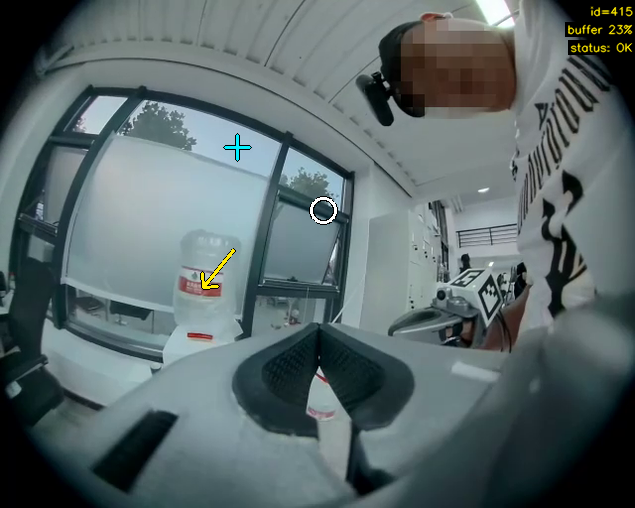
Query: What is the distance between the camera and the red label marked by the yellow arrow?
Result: 1.6ft.
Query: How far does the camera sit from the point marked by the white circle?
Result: That's 4.9ft.
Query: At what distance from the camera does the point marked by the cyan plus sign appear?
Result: 3.6ft or so.
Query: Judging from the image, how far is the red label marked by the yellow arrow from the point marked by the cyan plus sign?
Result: That's roughly 4.2ft.
